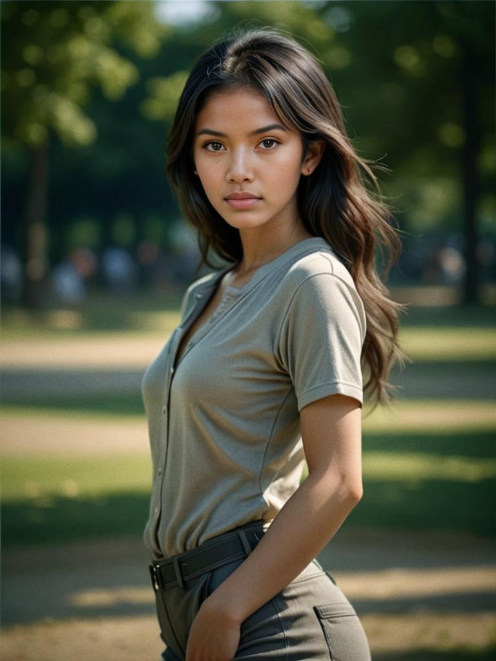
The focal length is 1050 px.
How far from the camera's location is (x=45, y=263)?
4847 centimetres

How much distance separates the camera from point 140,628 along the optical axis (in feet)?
17.9

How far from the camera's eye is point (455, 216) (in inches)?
2943

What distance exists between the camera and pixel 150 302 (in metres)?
38.9

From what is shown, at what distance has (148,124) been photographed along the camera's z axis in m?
47.1

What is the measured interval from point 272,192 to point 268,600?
922 mm

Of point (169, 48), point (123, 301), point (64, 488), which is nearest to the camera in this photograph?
point (64, 488)

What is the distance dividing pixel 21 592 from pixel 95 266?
4658cm

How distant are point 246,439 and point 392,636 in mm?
3271

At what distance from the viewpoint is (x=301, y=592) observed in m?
2.29

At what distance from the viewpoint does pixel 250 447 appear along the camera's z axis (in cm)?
231

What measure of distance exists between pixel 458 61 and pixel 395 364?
51.7 ft

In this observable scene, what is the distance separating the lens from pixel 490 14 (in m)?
14.3

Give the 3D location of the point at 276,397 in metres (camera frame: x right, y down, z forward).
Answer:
(0.06, 0.15, 2.29)

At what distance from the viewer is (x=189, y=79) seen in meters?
2.49

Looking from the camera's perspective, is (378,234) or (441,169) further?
(441,169)

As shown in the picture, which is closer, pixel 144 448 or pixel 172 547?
pixel 172 547

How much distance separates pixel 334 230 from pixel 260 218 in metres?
0.18

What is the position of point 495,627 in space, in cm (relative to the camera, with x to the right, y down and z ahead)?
(126, 151, 534)

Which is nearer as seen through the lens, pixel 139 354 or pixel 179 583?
pixel 179 583

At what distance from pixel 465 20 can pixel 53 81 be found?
6.46 meters

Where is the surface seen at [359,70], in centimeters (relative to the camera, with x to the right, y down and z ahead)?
(358, -836, 3375)

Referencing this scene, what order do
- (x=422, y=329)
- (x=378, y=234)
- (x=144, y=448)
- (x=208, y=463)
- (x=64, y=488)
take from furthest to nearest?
(x=422, y=329), (x=144, y=448), (x=64, y=488), (x=378, y=234), (x=208, y=463)
